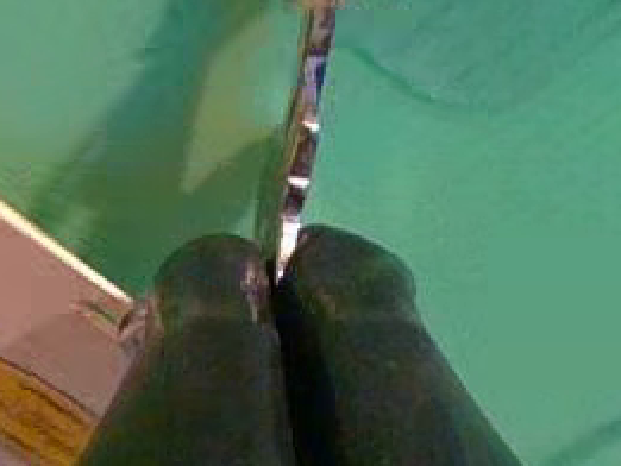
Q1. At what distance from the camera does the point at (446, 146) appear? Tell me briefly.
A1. In this image, the depth of the point at (446, 146) is roughly 0.113 m.

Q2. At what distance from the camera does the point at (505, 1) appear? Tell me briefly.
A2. In this image, the depth of the point at (505, 1) is roughly 0.100 m.

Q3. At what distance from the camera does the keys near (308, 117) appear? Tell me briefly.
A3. In this image, the depth of the keys near (308, 117) is roughly 0.102 m.

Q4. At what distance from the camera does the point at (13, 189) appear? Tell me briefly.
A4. In this image, the depth of the point at (13, 189) is roughly 0.117 m.

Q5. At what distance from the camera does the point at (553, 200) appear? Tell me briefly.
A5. In this image, the depth of the point at (553, 200) is roughly 0.119 m.

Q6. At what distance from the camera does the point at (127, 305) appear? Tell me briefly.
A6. In this image, the depth of the point at (127, 305) is roughly 0.129 m.

